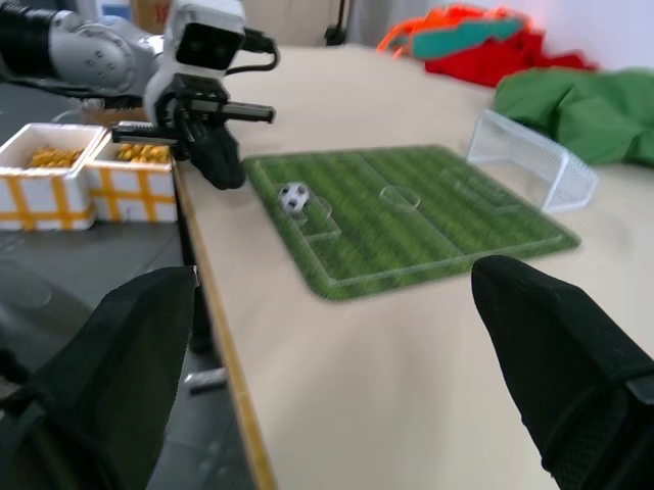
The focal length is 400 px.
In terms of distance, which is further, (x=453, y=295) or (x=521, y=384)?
(x=453, y=295)

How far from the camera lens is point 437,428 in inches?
7.19

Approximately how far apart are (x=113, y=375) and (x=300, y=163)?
1.111 feet

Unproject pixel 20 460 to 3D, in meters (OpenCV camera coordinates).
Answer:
(-0.038, 0.027, 0.050)

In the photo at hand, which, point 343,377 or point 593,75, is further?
point 593,75

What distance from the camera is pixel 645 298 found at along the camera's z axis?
277 mm

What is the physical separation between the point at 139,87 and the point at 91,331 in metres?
0.356

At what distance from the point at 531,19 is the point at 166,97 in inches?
36.73

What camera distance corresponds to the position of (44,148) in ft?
4.809

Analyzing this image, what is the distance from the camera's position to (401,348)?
218 millimetres

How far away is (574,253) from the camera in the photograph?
1.032ft

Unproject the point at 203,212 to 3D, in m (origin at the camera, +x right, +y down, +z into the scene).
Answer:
(-0.089, -0.023, 0.305)

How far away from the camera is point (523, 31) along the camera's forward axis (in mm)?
879

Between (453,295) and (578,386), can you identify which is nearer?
(578,386)

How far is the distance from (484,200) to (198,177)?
0.257 metres

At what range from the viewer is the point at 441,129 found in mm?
521

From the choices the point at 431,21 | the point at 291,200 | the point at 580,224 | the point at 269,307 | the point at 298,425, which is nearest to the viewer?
the point at 298,425

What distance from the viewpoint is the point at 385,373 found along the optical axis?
204 mm

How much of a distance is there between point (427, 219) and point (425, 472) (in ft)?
0.667

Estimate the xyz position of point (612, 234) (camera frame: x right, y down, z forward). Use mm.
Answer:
(254, -7, 346)

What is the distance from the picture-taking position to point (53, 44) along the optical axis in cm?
33.0

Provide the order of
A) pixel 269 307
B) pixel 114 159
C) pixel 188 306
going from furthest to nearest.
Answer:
pixel 114 159
pixel 269 307
pixel 188 306

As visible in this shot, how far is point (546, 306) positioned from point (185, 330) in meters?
0.076
